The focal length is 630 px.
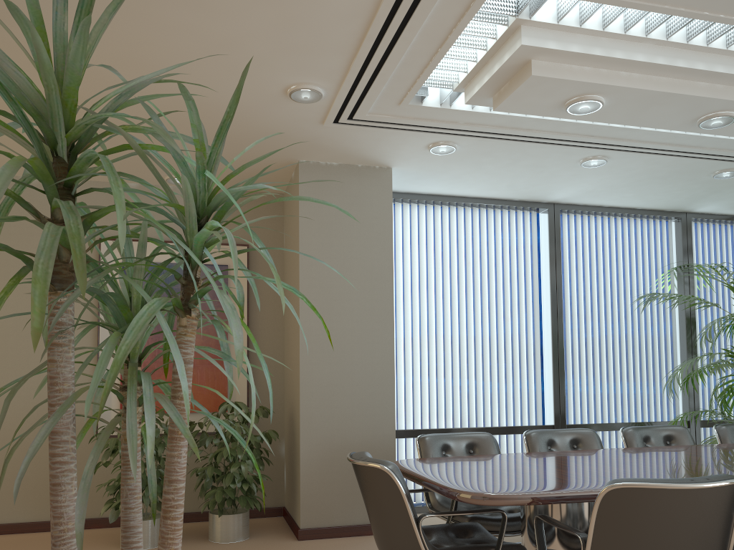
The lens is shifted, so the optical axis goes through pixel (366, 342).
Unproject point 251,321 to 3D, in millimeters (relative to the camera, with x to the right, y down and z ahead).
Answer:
(-1071, -189, 5884)

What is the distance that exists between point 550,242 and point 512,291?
64 centimetres

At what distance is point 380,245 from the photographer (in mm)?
5273

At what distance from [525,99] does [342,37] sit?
43.8 inches

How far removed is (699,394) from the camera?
22.7ft

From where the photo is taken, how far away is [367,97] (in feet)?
13.0

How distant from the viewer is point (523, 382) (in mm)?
6369

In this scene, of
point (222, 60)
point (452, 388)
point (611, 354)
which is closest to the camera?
point (222, 60)

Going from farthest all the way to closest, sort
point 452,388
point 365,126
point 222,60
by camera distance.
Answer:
point 452,388 → point 365,126 → point 222,60

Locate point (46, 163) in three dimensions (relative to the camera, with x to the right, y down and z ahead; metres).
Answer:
(-0.58, -0.32, 1.14)

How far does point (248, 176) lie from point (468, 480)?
3595 mm

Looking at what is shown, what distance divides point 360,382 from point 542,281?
8.25 feet

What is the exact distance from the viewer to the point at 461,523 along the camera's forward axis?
11.8 ft

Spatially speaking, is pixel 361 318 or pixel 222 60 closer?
pixel 222 60

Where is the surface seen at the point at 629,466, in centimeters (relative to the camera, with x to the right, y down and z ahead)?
(146, 69, 351)

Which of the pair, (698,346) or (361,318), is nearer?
(361,318)

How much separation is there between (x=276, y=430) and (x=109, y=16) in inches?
194

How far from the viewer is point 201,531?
5.27m

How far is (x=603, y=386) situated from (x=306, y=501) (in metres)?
3.46

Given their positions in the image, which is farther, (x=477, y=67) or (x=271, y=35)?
(x=477, y=67)

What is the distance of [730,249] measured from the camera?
7.15 metres

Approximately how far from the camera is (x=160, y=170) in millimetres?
5343

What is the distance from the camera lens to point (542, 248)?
656 centimetres
